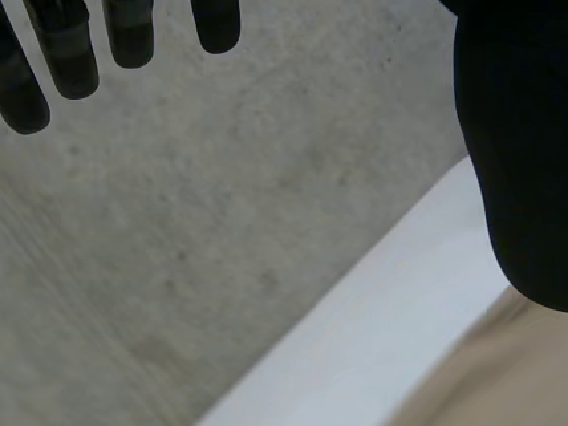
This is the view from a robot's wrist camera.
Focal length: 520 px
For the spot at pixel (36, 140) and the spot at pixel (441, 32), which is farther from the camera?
spot at pixel (441, 32)
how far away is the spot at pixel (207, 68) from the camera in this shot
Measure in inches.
29
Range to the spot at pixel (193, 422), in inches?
24
